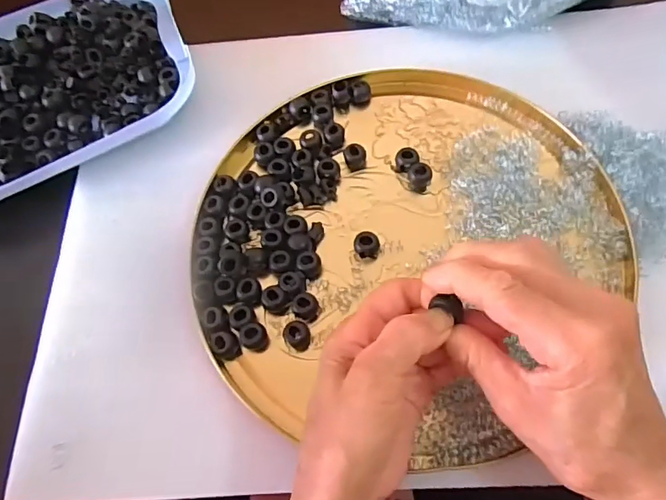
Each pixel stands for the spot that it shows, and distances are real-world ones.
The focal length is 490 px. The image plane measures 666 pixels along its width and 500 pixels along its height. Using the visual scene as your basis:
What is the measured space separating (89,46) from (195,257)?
0.724 ft

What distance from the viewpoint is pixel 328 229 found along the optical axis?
0.354 meters

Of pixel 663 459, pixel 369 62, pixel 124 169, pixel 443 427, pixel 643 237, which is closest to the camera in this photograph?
pixel 663 459

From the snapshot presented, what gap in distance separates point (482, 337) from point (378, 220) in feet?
0.456

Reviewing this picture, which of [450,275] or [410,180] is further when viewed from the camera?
[410,180]

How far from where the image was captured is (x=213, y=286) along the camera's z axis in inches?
12.82

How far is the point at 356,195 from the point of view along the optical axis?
0.368 m

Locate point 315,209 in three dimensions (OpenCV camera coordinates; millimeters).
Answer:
(-13, -31, 368)

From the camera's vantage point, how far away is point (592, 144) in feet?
1.159

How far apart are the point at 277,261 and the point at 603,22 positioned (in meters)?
0.348

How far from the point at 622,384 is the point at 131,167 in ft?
1.194

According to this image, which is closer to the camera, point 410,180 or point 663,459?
point 663,459

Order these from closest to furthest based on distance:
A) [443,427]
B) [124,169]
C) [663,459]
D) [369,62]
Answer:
[663,459] < [443,427] < [124,169] < [369,62]

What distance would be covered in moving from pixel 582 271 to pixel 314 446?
213 millimetres

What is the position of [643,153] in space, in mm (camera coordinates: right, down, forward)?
(222, -69, 348)

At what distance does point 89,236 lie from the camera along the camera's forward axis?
1.197 ft

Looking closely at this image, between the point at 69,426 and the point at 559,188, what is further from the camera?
the point at 559,188

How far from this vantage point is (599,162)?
13.67 inches

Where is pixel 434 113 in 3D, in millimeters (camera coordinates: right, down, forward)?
(82, -110, 391)

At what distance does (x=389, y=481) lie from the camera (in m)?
0.242

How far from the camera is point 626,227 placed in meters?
0.327

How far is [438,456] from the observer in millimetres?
287

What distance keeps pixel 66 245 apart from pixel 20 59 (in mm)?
166
